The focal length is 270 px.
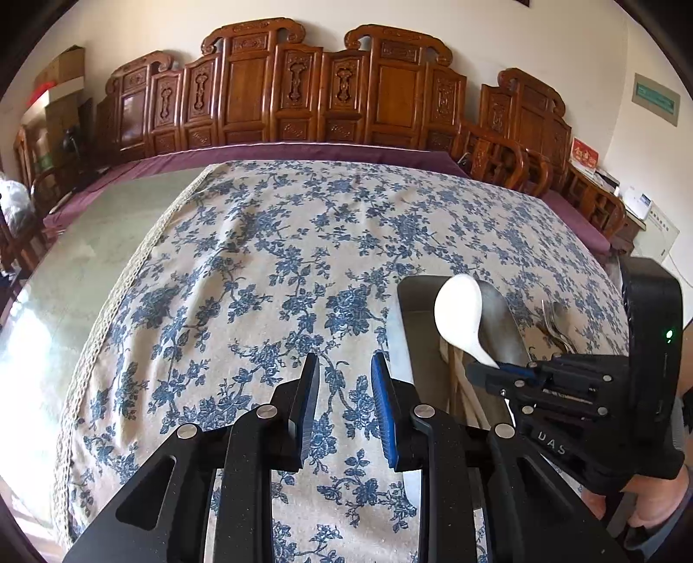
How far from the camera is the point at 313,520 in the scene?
0.144m

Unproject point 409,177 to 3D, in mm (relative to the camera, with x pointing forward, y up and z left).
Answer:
(567, 274, -148)

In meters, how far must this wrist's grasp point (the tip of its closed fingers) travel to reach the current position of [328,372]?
0.110

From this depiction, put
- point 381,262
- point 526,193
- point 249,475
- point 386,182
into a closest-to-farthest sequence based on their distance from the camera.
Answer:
point 249,475
point 381,262
point 386,182
point 526,193

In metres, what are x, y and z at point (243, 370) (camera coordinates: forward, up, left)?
(0.226, -0.070, 0.095)

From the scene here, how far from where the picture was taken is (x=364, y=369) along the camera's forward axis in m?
0.240

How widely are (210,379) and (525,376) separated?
0.258m

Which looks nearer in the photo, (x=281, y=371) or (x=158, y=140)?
(x=281, y=371)

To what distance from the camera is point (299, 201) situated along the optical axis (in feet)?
1.445

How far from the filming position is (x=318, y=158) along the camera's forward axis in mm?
915

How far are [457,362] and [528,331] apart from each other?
13.3 centimetres

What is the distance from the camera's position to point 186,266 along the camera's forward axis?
31.1cm

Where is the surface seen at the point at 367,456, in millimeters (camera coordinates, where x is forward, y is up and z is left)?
(185, -129, -17)

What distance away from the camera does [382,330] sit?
10.71 inches

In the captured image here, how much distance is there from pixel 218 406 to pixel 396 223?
0.361 meters

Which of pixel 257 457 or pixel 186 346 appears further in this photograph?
pixel 186 346

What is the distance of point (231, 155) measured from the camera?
929 millimetres

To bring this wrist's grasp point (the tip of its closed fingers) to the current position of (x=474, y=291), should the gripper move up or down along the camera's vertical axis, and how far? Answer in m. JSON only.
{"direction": "up", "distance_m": 0.037}

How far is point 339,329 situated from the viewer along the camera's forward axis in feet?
0.878

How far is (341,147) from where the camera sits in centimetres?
103.1

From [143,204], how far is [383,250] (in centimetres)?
50.9

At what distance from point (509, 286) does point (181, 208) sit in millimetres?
565

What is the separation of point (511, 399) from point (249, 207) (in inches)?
17.37

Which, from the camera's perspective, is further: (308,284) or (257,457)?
(308,284)

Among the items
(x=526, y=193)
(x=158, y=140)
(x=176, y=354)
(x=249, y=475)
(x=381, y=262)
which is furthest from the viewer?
(x=158, y=140)

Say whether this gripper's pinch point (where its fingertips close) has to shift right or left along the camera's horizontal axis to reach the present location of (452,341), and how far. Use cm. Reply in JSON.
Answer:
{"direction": "right", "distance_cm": 8.3}

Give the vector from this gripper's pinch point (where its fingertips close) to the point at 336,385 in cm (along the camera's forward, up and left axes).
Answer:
(9.6, -4.5, 0.8)
